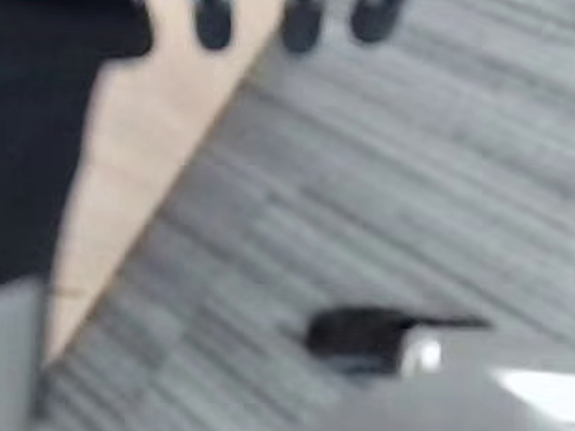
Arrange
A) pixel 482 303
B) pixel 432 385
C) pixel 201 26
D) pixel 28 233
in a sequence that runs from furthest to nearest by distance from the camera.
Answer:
pixel 482 303 → pixel 432 385 → pixel 201 26 → pixel 28 233

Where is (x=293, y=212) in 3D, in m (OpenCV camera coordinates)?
(0.005, -0.005, 0.651)

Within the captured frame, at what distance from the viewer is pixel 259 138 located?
67.1 cm

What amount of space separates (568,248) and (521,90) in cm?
17.0

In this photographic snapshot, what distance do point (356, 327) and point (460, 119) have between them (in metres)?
0.252

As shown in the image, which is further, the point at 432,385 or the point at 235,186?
the point at 235,186

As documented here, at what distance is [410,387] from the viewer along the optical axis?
0.803ft

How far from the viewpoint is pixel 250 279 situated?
652mm

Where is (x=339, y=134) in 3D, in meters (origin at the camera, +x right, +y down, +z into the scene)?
(0.059, -0.095, 0.652)

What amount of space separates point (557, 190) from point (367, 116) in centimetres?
20.6

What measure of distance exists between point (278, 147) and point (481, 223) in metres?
0.234

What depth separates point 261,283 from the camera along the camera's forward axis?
0.649m

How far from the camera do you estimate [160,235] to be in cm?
67.9

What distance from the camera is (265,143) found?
2.191ft

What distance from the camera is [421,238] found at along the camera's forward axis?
623mm

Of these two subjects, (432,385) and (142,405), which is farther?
(142,405)

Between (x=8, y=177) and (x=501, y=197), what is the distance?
0.611 m

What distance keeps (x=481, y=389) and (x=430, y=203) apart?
1.288 feet

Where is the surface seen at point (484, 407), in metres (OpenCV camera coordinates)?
(0.075, 0.074, 0.237)

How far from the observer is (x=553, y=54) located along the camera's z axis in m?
0.620

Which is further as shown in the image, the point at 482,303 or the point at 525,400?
the point at 482,303

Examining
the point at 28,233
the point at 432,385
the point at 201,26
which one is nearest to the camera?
the point at 28,233

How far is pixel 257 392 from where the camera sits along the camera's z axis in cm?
63.5
